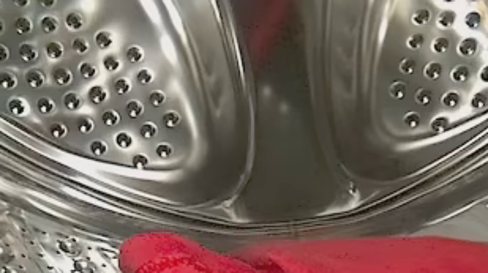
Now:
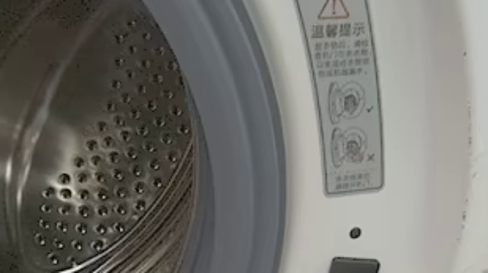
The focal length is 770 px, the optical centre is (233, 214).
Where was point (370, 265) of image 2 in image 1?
out of view
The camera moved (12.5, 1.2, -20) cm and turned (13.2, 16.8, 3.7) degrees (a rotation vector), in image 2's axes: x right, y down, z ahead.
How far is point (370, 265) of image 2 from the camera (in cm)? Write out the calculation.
Same point in image 1: out of view, so can't triangulate
Depth by eye ≈ 30.9 cm
